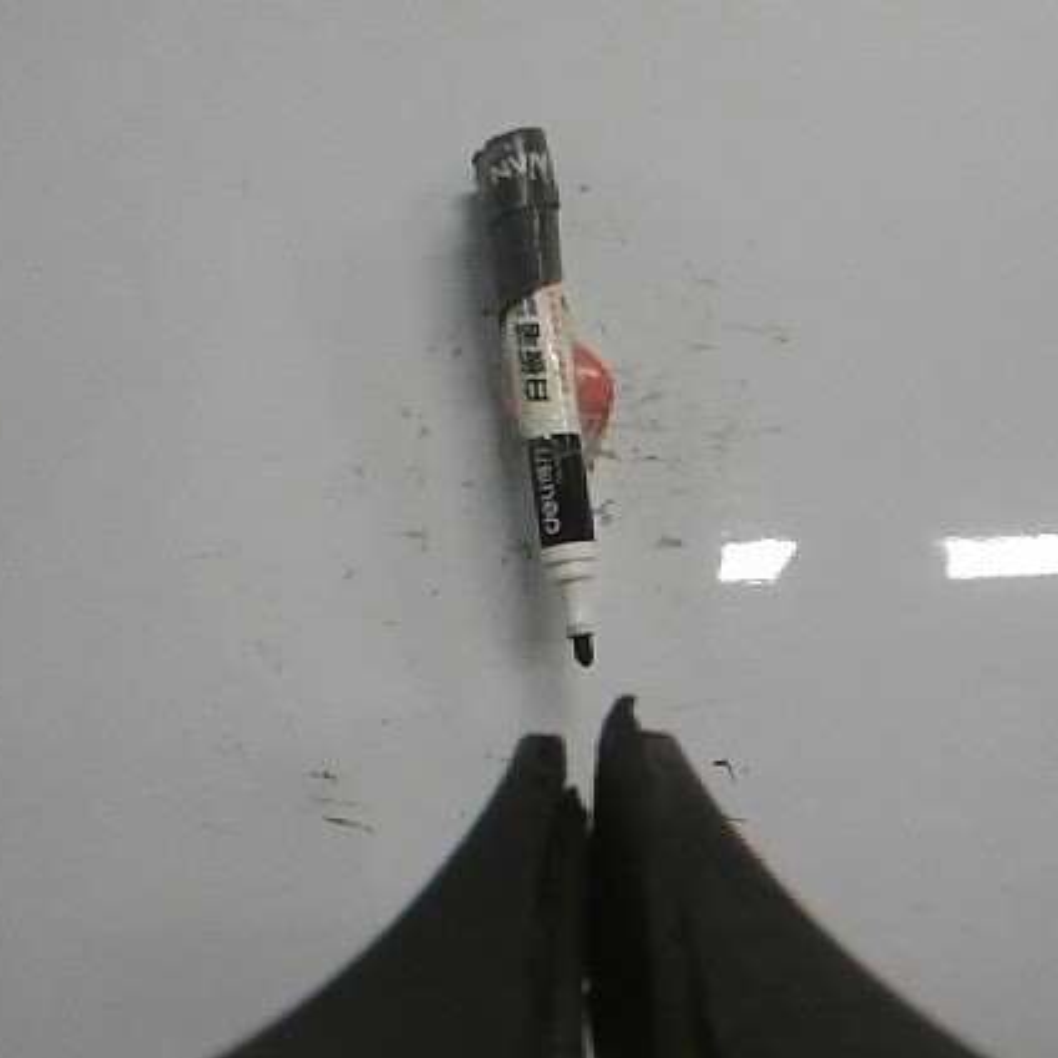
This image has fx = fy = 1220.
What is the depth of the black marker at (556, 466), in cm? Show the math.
True span ≈ 13.8 cm
Endpoints: (509, 133), (585, 664)
Apparent span = √((585 − 509)² + (664 − 133)²) = 536 px
Distance from the camera = focal length × true span ÷ apparent span = 1220 × 13.8 ÷ 536 = 31.4 cm
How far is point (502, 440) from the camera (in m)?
0.338
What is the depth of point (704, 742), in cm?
33.6
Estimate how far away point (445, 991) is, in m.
0.074
